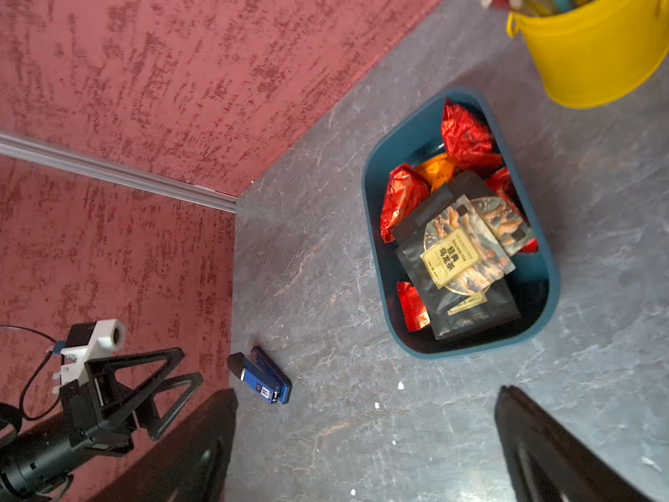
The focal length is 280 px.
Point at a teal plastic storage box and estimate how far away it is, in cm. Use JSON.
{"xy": [413, 142], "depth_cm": 35.2}
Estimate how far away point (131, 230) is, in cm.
67.3
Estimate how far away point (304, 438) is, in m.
0.461
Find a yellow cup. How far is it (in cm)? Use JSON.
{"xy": [600, 47], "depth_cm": 20.2}
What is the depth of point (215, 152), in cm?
67.7
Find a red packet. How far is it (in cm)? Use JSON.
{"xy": [407, 187], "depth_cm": 32.2}
